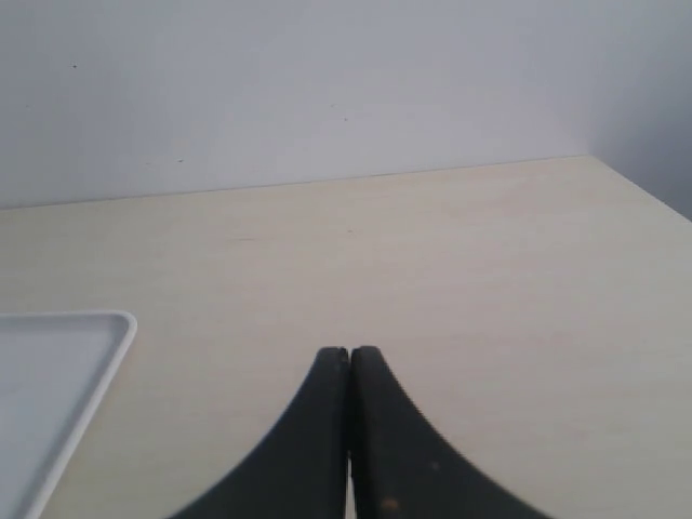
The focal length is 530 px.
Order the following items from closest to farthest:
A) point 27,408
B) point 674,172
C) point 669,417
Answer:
point 669,417 < point 27,408 < point 674,172

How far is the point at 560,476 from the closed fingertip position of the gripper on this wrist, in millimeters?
248

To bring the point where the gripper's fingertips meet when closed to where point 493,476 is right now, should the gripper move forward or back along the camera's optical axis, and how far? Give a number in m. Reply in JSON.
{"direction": "forward", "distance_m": 0.191}

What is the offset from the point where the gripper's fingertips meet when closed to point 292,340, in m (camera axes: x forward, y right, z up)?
(0.306, -0.043, -0.047)

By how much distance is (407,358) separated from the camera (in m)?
0.400

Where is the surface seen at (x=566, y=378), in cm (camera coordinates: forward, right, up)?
(37.4, 15.4, -9.8)

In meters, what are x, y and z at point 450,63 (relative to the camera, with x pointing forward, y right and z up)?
(0.637, 0.126, 0.209)

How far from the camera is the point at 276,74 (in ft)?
2.042

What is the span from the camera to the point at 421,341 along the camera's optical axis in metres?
0.416

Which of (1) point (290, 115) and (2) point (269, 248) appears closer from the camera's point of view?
(2) point (269, 248)

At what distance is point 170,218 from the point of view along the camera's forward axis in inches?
24.79

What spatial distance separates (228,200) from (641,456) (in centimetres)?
50.6

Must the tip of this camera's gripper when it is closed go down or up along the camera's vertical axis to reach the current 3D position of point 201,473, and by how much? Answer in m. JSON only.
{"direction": "down", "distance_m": 0.107}

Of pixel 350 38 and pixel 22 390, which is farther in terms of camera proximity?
pixel 350 38

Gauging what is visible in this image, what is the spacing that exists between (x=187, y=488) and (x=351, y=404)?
0.861ft

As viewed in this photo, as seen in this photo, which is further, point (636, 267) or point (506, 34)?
point (506, 34)

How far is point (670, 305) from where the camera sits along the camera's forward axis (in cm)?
44.0

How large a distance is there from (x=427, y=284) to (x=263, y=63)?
32.4 cm

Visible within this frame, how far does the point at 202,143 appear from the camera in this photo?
65.8 centimetres

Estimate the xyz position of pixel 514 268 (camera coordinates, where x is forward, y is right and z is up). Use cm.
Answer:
(49.8, 15.8, -2.8)

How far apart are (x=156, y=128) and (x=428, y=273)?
375mm

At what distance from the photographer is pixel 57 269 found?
0.538 meters

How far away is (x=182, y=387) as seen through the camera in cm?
38.6

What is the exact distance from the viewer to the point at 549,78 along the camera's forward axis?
0.662 meters

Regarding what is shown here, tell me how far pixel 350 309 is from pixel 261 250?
143mm

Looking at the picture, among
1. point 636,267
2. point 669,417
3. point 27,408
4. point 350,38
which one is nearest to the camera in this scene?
point 669,417
